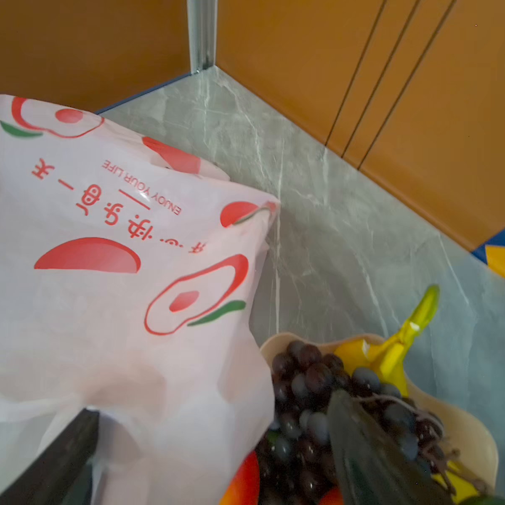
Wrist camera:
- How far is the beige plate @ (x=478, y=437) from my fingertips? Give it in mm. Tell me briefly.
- The gap between the jaw tips and the beige plate @ (x=478, y=437) is about 262 mm.
